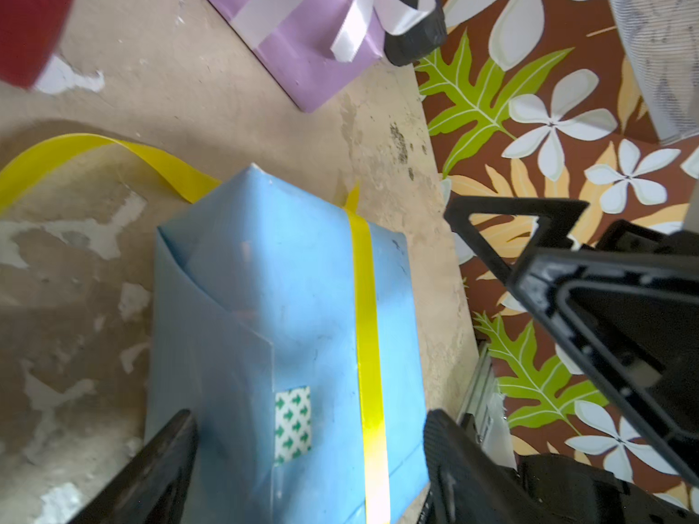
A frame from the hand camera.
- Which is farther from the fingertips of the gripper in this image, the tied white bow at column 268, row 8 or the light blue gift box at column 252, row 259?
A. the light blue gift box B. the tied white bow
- B
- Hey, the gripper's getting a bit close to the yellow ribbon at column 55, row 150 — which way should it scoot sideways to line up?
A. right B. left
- B
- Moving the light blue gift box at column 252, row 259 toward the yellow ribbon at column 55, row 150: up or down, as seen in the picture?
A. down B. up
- B
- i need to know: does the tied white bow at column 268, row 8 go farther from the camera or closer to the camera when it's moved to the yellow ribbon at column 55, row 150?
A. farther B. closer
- B
